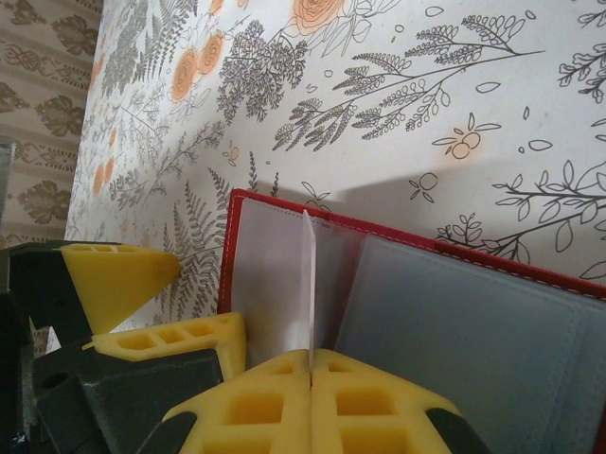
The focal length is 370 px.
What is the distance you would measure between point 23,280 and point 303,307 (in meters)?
0.144

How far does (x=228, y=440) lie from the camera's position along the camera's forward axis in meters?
0.058

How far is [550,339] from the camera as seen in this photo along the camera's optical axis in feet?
0.261

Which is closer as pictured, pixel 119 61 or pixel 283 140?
pixel 283 140

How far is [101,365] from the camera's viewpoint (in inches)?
4.10

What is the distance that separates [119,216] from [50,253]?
0.163 metres

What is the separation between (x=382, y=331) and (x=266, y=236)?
0.230ft

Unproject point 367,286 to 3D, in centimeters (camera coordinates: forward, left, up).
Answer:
(12.0, -2.0, -1.9)

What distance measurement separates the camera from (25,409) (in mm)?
116

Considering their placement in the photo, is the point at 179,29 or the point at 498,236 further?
the point at 179,29

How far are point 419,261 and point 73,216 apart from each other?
52.3 cm

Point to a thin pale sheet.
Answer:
[309,274]

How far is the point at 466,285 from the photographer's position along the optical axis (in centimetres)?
9.6

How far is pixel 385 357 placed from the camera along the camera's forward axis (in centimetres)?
11.1

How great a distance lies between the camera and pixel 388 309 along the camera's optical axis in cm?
11.3

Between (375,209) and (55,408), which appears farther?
(375,209)

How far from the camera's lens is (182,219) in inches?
9.40

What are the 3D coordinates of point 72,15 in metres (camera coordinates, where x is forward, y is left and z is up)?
(0.603, 0.385, 0.349)
